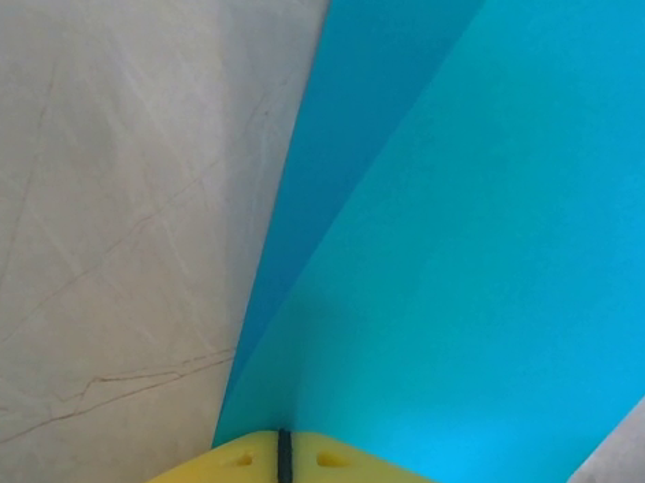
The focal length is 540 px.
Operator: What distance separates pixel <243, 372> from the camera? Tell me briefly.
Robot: The camera sees pixel <243, 372> at a depth of 8.5 cm.
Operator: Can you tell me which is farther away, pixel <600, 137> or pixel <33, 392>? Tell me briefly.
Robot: Seen from the camera, of pixel <600, 137> and pixel <33, 392> the further one is pixel <600, 137>.
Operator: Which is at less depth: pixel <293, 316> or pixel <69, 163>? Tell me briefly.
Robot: Of the two, pixel <293, 316> and pixel <69, 163>, the one nearest the camera is pixel <69, 163>.
